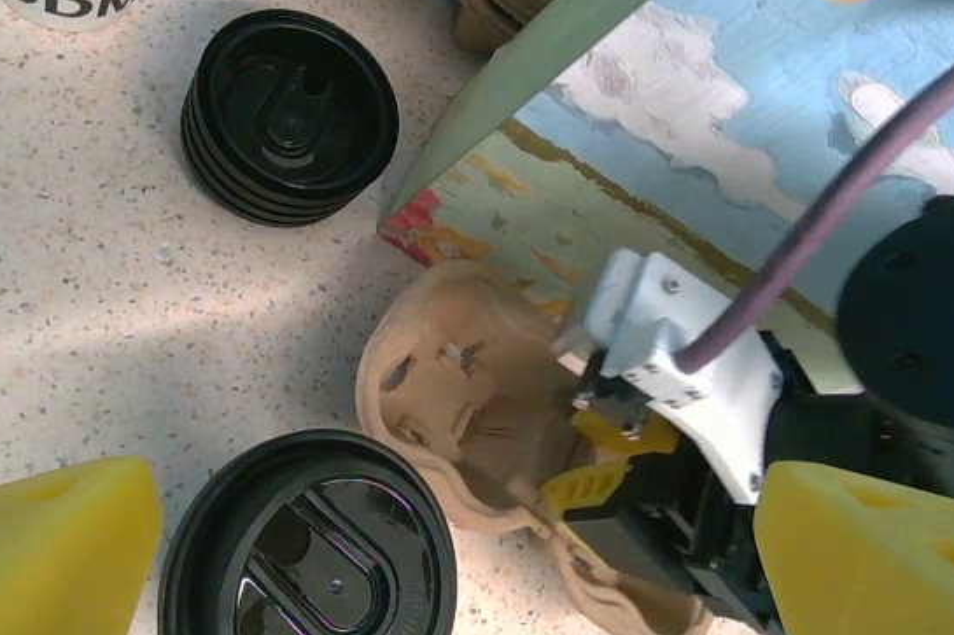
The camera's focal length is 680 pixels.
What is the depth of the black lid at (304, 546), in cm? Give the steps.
Physical size ≈ 8.3 cm
Opposite edges: (170, 546), (452, 546)
Size in the image = 452 - 170 = 282 px
Distance = focal length · physical size / size in the image = 680 · 8.3 / 282 = 20.0 cm
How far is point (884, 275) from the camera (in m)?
0.16
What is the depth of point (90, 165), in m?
0.29
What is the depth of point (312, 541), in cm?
19.1
